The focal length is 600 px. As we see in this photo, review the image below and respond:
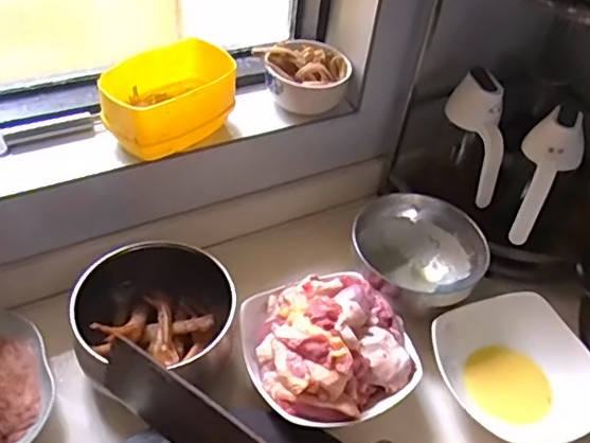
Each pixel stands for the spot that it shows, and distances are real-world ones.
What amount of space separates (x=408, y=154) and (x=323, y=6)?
0.221 metres

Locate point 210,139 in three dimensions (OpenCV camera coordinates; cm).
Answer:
(-9.8, -9.5, 69.3)

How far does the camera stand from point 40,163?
2.101 ft

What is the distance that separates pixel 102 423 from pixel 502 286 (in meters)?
0.496

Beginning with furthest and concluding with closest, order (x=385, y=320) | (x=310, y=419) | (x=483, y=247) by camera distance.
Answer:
(x=483, y=247) > (x=385, y=320) > (x=310, y=419)

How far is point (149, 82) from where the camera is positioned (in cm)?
65.8

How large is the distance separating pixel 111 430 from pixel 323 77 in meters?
0.463

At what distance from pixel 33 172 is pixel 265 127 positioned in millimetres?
261

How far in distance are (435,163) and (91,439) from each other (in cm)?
52.2

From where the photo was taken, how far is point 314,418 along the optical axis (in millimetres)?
564

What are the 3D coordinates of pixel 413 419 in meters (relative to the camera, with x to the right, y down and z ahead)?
(0.124, 0.207, 0.630)

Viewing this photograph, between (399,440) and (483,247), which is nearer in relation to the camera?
(399,440)

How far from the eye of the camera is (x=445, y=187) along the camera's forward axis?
791 millimetres

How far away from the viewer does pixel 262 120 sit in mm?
721

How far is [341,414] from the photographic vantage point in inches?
22.14

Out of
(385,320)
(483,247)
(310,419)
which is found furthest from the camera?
(483,247)

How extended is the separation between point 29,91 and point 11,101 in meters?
0.025

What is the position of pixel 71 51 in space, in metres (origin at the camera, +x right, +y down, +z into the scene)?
(-0.265, -0.202, 0.713)

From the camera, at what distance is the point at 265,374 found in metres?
0.589

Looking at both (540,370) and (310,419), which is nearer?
(310,419)

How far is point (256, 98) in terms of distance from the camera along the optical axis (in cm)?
73.4

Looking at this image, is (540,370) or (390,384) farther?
(540,370)

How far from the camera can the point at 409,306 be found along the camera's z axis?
0.660 m
